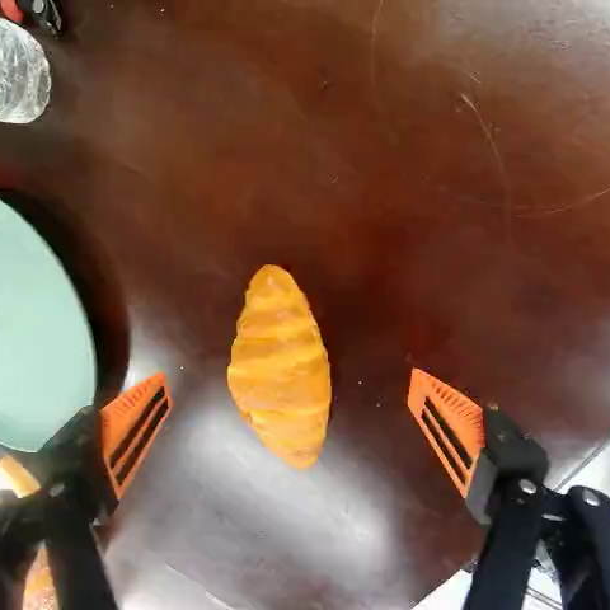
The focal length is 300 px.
width of the orange croissant in scene (cm): 6.1
object length the orange croissant (cm): 12.3
